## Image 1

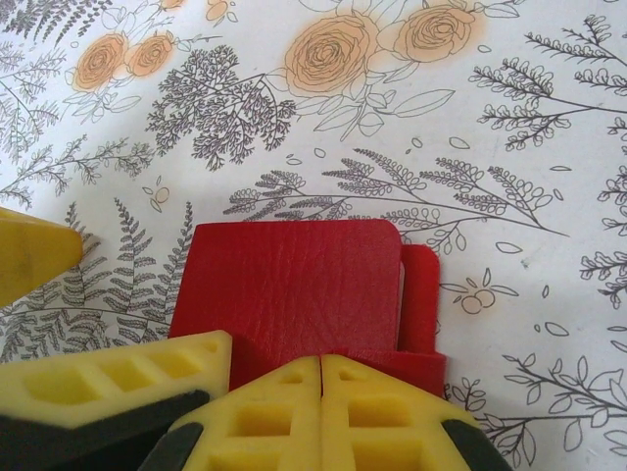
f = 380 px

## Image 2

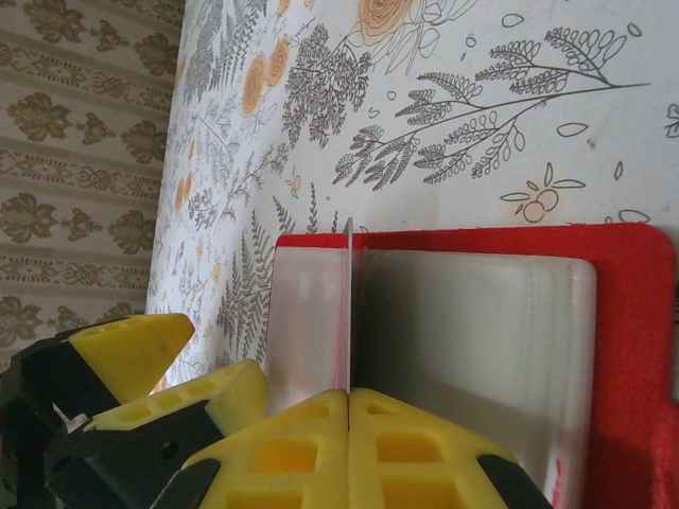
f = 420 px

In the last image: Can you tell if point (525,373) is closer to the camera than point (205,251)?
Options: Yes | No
Yes
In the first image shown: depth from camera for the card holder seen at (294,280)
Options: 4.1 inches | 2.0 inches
4.1 inches
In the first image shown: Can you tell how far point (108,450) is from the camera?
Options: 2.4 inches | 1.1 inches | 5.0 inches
2.4 inches
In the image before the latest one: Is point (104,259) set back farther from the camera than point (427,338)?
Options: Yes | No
Yes
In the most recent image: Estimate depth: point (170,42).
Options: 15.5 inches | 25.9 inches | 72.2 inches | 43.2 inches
25.9 inches
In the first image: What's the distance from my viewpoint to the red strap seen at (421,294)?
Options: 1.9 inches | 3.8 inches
3.8 inches
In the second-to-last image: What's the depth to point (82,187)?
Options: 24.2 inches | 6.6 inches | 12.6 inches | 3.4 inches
6.6 inches
